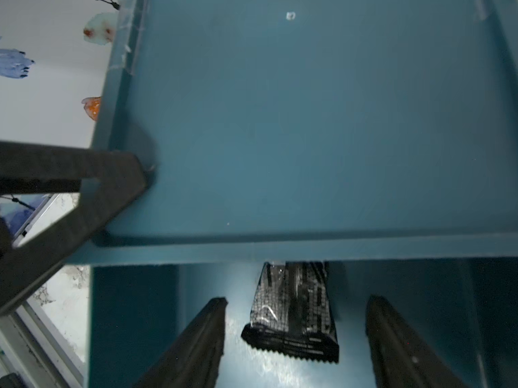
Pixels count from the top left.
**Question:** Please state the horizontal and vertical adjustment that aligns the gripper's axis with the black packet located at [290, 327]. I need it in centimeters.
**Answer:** 0.1 left, 2.9 down

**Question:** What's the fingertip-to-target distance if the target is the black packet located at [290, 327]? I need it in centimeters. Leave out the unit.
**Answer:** 3.2

